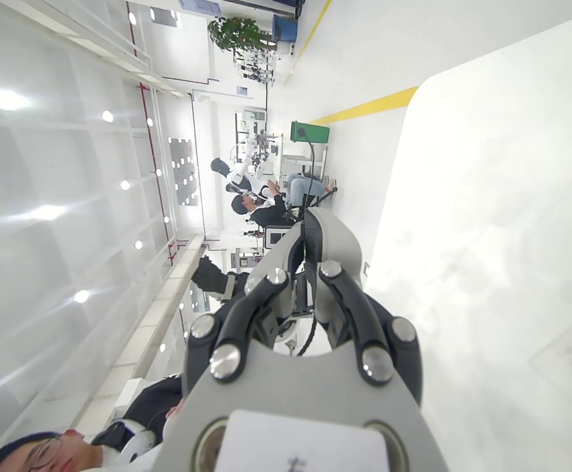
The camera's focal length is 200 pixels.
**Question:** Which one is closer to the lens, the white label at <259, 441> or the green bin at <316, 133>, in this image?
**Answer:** the white label

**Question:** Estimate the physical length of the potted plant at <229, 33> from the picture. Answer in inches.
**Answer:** approximately 45.1 in

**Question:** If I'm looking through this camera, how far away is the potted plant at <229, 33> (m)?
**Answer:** approximately 4.062 m

